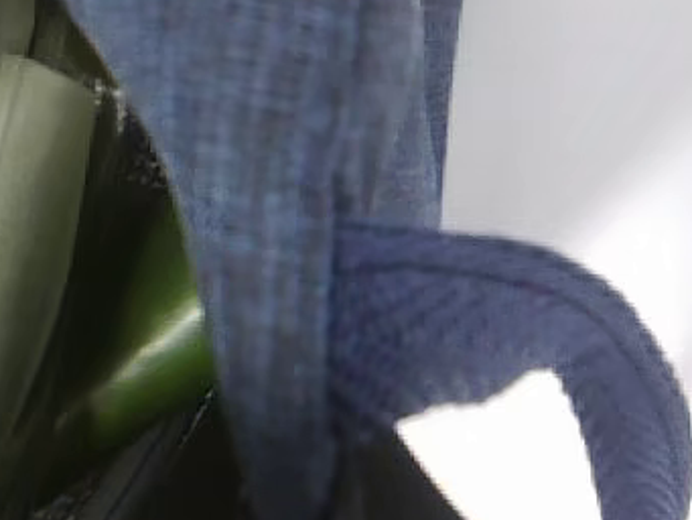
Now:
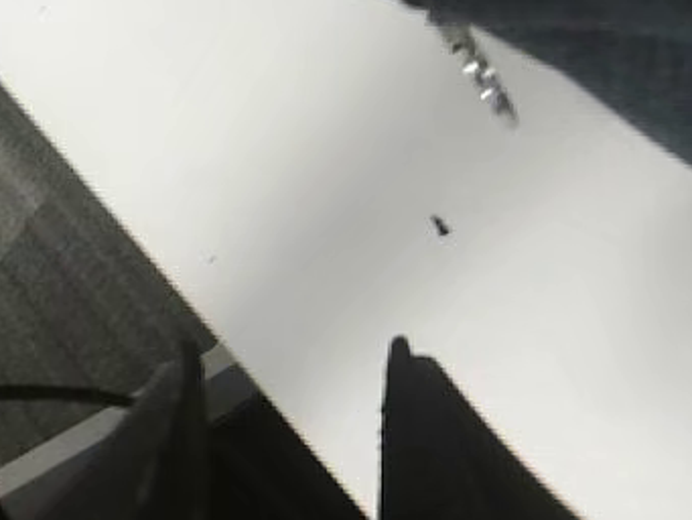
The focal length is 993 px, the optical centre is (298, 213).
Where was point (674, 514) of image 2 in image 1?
out of view
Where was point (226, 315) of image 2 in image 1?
out of view
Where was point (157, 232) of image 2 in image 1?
out of view
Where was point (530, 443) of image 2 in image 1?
out of view
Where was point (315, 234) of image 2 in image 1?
out of view
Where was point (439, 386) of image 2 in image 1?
on the gripper
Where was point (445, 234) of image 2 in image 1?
out of view
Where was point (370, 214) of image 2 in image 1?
out of view
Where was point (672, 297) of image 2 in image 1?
out of view
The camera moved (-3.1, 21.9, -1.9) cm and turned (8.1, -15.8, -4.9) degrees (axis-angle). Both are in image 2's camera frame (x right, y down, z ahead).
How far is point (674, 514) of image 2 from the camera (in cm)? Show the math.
In image 1: out of view, so can't triangulate
Depth by eye ≈ 25.1 cm
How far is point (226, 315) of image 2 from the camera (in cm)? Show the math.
In image 1: out of view, so can't triangulate
Depth by eye ≈ 32.0 cm
